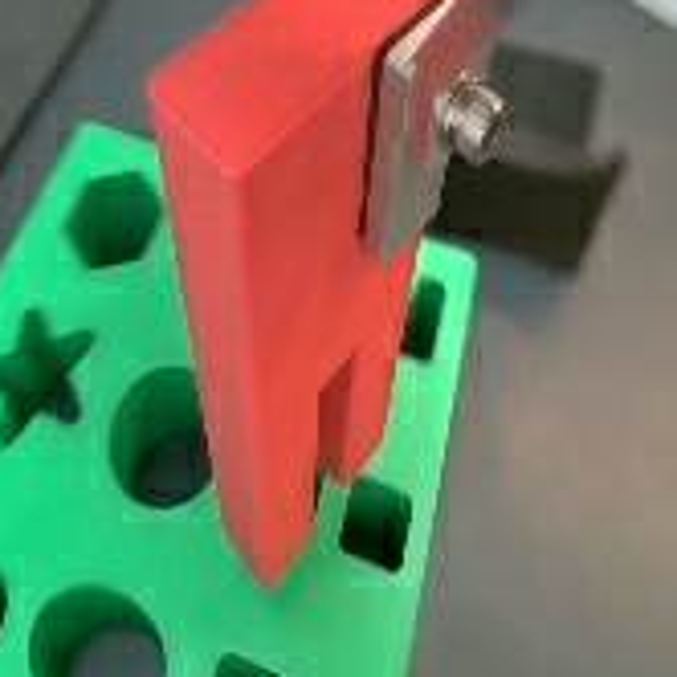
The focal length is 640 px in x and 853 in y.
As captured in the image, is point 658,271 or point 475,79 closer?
point 475,79

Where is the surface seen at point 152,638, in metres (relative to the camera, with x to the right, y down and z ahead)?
(-0.084, 0.102, 0.289)

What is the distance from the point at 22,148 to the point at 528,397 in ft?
1.123

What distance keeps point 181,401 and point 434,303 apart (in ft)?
0.443

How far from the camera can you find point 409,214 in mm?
140

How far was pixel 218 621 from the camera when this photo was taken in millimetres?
254

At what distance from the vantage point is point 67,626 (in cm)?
27.1

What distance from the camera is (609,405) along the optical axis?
1.178 feet

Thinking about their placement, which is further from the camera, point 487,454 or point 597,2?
point 597,2

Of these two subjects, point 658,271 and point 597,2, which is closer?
point 658,271

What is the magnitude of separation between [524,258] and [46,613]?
297 mm

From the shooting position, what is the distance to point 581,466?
0.344m

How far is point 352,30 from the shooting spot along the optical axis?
0.378ft

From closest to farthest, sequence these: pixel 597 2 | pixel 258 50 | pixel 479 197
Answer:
pixel 258 50 → pixel 479 197 → pixel 597 2

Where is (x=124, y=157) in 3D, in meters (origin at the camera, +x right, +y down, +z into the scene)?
(-0.120, -0.076, 0.349)

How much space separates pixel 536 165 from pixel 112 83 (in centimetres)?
29.3

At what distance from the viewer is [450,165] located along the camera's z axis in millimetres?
365

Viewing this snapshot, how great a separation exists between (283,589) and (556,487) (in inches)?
6.17

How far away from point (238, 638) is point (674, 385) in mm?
264

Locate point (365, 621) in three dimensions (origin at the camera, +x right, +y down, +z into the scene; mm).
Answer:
(10, 84, 258)

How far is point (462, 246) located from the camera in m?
0.400

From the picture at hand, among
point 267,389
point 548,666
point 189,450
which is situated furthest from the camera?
point 189,450

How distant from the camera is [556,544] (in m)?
0.327
